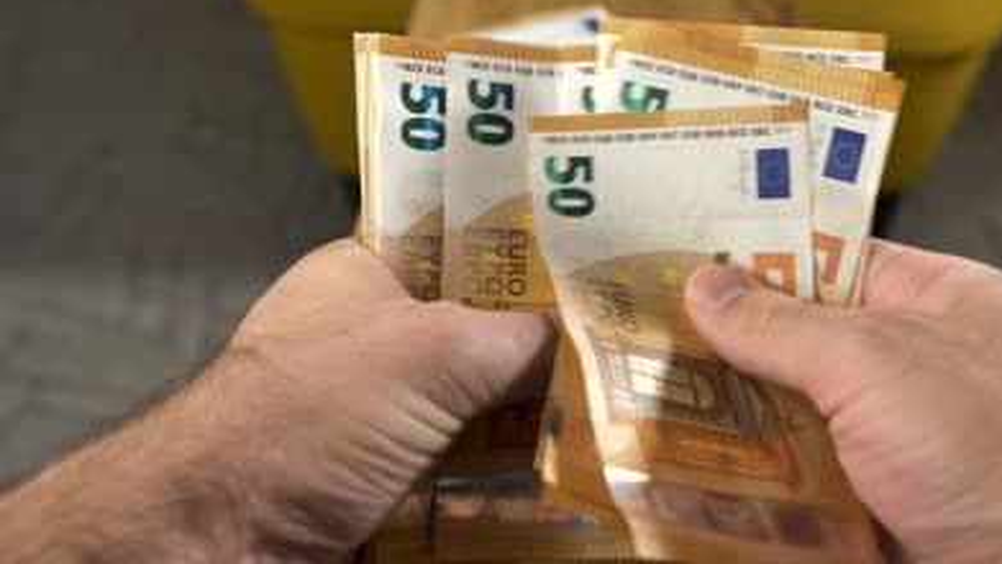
Question: how far away is the surface at (739, 149) from the 50 euro banknote at (770, 83)
Answer: Around 2.2 centimetres

Question: How far does the camera sit from the 50 euro banknote at (770, 83)?
Answer: Around 44.7 centimetres

Question: camera to the surface at (739, 149) distance pls
Answer: Around 44.0 centimetres

Question: Looking at this photo, what's the depth of the surface at (418, 190)?
Answer: Around 46.1 centimetres

Question: So how far away from us is the surface at (939, 424) in this picture?
Answer: Around 40.0 centimetres

Question: What's the distance from my viewpoint to the surface at (993, 411)?
Answer: Around 40.2 centimetres

